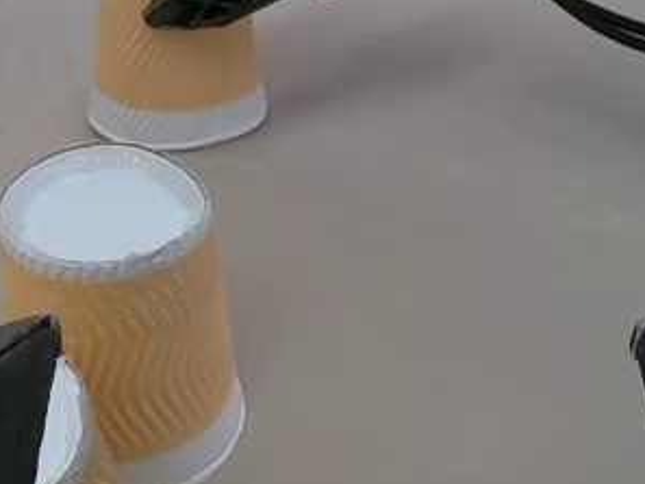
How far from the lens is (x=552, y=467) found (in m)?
0.259

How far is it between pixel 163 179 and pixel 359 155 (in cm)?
17.6

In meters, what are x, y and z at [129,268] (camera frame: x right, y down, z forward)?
(-0.045, 0.006, 0.200)

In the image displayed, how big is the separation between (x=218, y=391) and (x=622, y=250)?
185 mm

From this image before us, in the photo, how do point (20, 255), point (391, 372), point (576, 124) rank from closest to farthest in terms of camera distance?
point (20, 255), point (391, 372), point (576, 124)

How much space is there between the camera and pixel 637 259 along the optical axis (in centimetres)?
34.4

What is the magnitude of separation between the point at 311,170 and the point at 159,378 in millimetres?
173

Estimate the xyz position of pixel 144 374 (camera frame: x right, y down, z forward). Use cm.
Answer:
(-4.5, 3.4, 21.5)

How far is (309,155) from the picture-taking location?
1.255ft

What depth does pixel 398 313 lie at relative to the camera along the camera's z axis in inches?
12.17

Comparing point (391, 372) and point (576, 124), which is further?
point (576, 124)

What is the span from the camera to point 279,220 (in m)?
0.344

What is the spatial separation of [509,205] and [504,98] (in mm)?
88

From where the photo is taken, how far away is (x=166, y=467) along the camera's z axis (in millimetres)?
236

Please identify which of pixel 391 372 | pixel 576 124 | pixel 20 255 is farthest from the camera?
pixel 576 124

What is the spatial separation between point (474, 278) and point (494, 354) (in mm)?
39

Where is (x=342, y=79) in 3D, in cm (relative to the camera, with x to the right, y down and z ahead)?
(1.0, -8.1, 43.9)

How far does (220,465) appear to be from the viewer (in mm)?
251

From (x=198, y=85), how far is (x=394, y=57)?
132mm

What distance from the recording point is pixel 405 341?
0.979 ft

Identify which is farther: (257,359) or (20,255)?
(257,359)

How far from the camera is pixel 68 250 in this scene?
0.651 ft
